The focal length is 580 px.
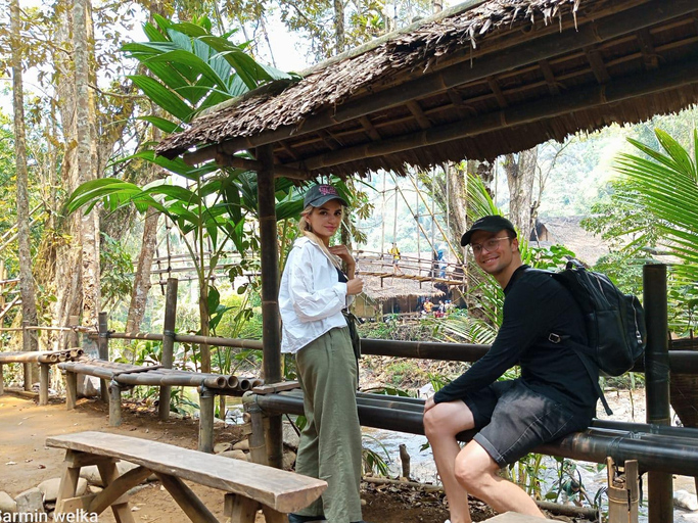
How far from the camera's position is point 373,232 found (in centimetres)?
5470

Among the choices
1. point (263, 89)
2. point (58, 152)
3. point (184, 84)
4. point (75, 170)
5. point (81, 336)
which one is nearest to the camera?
point (263, 89)

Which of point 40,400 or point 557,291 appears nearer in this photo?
point 557,291

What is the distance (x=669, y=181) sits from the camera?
2812 millimetres

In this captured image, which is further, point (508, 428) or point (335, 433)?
point (335, 433)

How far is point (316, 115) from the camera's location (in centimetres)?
289

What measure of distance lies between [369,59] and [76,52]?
483 cm

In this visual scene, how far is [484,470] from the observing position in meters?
2.07

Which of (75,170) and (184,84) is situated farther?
(75,170)

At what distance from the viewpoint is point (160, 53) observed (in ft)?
13.2

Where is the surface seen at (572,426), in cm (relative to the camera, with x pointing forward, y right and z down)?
(217, 83, 61)

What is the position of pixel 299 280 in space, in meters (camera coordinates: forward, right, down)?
(2.60, -0.22, 0.08)

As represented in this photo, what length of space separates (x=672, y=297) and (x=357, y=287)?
1.74m

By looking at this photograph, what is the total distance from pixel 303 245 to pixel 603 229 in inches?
405

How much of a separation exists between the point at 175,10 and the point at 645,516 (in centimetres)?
862

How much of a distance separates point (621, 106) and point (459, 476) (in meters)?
1.85

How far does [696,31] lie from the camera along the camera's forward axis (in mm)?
2198

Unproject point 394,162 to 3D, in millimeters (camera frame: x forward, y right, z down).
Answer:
(3576, 283, -607)

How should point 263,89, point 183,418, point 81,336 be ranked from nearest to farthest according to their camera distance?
point 263,89, point 183,418, point 81,336

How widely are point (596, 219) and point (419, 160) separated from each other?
8679 mm

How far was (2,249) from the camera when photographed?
11629 mm

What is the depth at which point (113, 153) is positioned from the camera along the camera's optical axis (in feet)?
37.3

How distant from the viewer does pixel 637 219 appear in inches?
369
